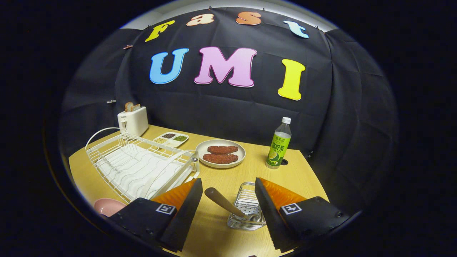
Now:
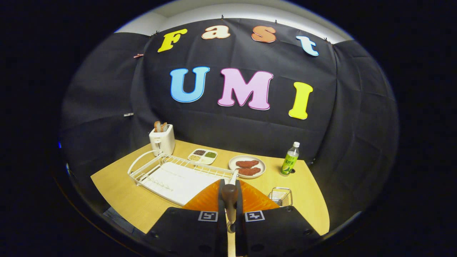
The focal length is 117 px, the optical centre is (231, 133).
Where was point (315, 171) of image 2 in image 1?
[315, 165]
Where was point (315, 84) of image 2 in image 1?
[307, 63]
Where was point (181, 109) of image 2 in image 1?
[159, 92]
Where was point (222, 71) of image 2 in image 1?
[201, 50]
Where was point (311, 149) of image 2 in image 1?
[308, 137]
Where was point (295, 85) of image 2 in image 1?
[284, 62]
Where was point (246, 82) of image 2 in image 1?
[226, 59]
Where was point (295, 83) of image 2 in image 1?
[283, 60]
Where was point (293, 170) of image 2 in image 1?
[285, 161]
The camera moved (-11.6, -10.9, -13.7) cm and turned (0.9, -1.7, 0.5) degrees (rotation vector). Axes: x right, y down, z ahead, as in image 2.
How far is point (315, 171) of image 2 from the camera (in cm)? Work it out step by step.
Match in image 1: (315, 165)
Lens distortion: too large to triangulate
Depth ~ 80.6 cm
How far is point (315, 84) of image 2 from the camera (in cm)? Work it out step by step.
Match in image 1: (307, 63)
Lens distortion: too large to triangulate
Depth ~ 64.3 cm
